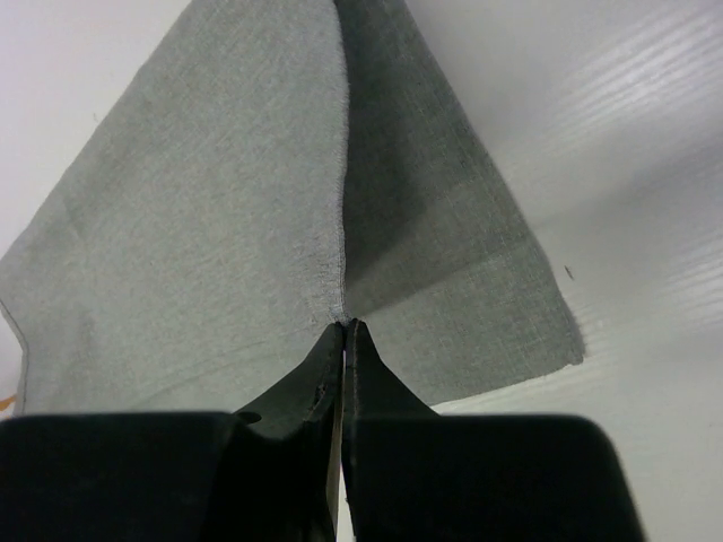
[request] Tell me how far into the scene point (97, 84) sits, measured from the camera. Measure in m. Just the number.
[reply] 0.34
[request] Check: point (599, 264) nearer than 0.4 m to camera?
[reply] yep
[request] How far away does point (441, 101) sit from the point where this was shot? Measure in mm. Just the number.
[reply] 215
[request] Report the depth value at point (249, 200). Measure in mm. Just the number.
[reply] 282
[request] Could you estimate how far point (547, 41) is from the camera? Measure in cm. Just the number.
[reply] 19
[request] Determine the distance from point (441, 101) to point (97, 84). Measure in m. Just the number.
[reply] 0.28
